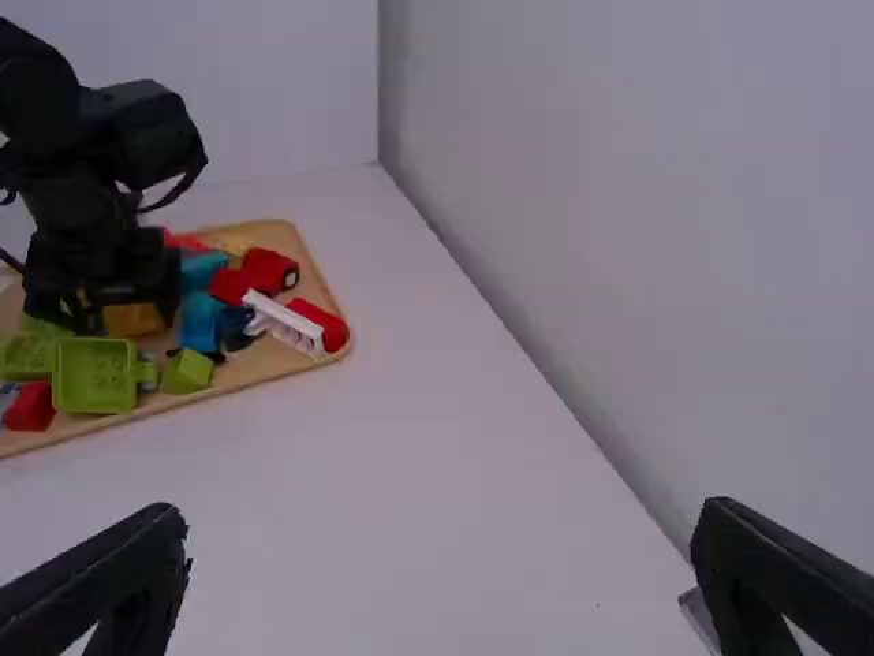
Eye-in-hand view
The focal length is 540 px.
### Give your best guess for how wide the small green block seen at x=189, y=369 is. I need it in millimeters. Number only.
39

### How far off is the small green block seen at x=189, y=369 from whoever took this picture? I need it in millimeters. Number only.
487

